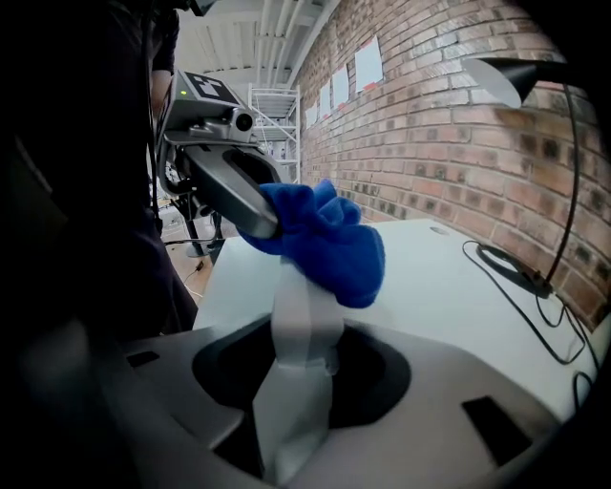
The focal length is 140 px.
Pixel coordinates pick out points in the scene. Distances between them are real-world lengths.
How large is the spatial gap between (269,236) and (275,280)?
0.078 m

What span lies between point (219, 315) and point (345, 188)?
3.112ft

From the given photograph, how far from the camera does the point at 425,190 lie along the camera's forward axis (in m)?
0.398

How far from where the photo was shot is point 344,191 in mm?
907

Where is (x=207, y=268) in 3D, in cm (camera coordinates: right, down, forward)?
(-99.7, 27.6, 131.4)

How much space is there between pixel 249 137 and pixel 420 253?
11.83 inches

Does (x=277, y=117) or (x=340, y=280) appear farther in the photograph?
(x=277, y=117)

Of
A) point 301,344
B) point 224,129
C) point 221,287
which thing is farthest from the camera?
point 221,287

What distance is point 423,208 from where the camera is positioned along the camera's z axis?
41.9 centimetres

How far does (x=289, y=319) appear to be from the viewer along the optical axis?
2.85 inches

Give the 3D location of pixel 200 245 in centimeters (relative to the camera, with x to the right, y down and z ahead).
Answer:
(-131.7, 4.8, 160.9)

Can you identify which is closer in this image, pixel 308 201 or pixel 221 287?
pixel 308 201

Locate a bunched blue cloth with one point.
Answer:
(328, 242)

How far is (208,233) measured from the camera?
2055 millimetres

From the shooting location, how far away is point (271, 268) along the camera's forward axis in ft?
0.576

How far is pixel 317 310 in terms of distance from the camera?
0.256 feet

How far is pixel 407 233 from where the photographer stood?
0.286 m

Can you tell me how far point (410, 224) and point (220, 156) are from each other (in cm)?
43.0
